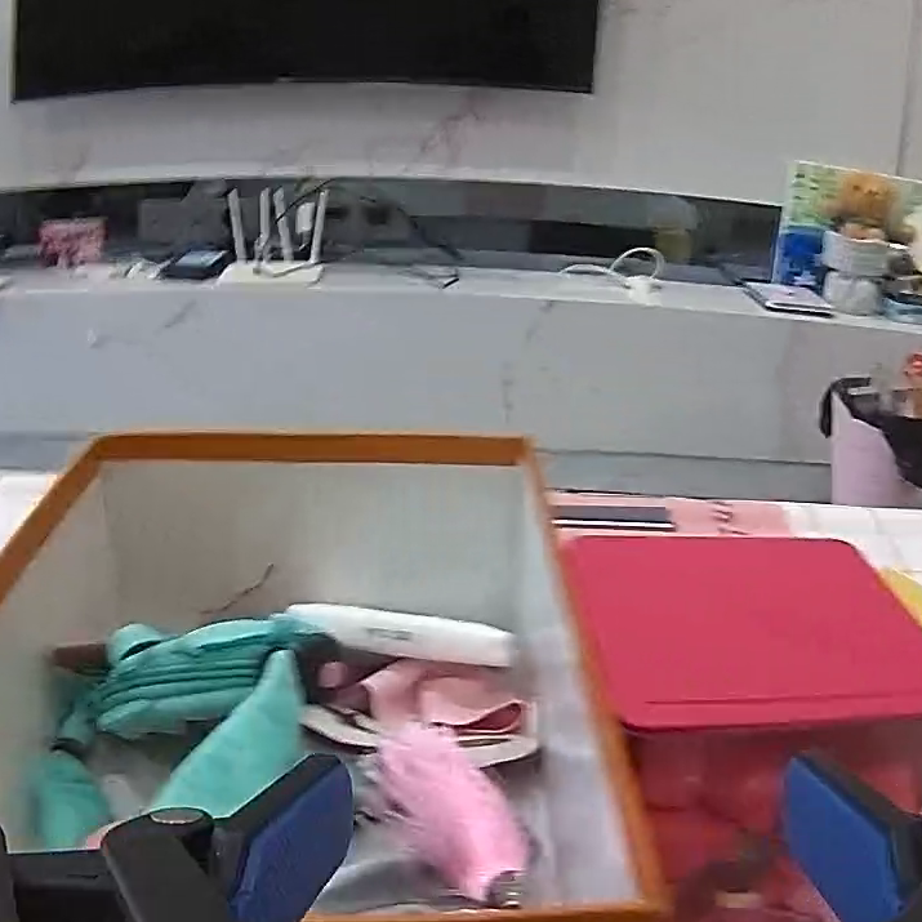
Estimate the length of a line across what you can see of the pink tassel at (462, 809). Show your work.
True span ~ 4.1 cm
Opposite edges: (408, 855), (494, 783)
Span in pixels = sqrt((494 - 408)**2 + (855 - 783)**2) = 112 px
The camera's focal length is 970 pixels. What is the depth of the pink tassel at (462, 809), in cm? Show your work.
Distance = focal length * true span / span in pixels = 970 * 4.1 / 112 = 35.5 cm
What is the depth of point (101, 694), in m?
0.363
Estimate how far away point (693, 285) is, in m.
1.921
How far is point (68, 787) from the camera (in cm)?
34.0
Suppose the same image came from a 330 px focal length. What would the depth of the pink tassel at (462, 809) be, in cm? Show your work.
Distance = focal length * true span / span in pixels = 330 * 4.1 / 112 = 12.1 cm
